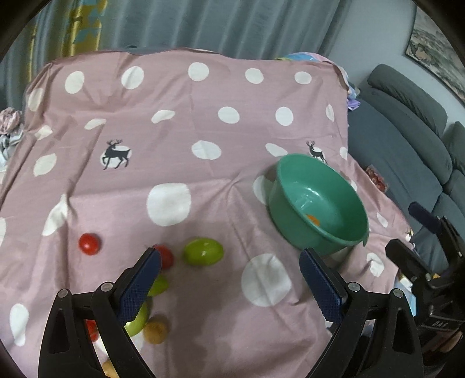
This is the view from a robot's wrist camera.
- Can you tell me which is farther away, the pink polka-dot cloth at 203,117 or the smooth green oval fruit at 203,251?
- the pink polka-dot cloth
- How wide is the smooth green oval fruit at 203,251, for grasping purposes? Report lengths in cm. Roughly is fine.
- 3 centimeters
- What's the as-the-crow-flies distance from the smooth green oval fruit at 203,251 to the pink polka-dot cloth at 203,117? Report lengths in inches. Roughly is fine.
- 16 inches
